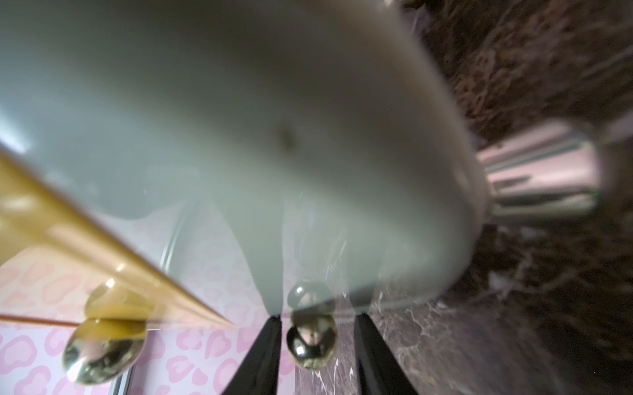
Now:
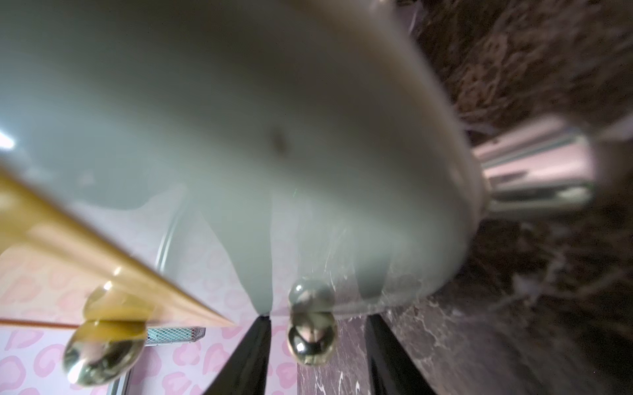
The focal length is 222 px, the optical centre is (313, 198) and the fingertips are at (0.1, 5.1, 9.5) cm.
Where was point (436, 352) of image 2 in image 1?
[422, 340]
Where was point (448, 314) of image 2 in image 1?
[434, 306]
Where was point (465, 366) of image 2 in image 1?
[446, 353]
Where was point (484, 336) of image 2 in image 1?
[463, 326]
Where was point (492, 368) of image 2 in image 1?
[468, 354]
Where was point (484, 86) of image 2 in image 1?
[473, 97]
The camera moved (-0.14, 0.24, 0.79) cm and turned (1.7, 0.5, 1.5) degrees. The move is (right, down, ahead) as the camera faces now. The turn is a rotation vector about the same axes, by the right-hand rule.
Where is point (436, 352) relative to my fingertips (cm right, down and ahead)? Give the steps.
Match in image 1: (422, 340)
Lens distortion: small, but non-square pixels can throw off triangulation
Depth ≈ 10.3 cm
Right of the camera ≈ 5.7 cm
Down from the camera ≈ 6.7 cm
From the fingertips = (right, down, depth) − fingertips = (5.7, 6.7, 10.3) − (0.1, 5.1, 9.5) = (5.6, 1.6, 0.8) cm
Between the fingers? no
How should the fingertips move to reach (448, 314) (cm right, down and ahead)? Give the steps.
Match in image 1: (434, 306)
Lens distortion: small, but non-square pixels can throw off triangulation
Depth ≈ 9.7 cm
Right of the camera ≈ 5.9 cm
Down from the camera ≈ 4.8 cm
From the fingertips = (right, down, depth) − fingertips = (5.9, 4.8, 9.7) − (0.1, 5.1, 9.5) = (5.8, -0.3, 0.2) cm
Between the fingers? no
